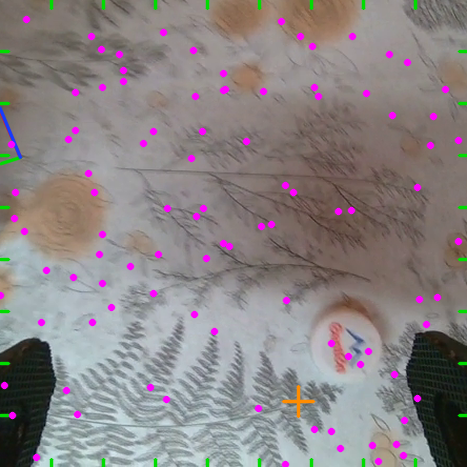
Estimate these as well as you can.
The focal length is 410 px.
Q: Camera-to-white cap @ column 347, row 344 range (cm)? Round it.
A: 18 centimetres
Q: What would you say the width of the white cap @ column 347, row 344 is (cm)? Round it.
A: 3 centimetres
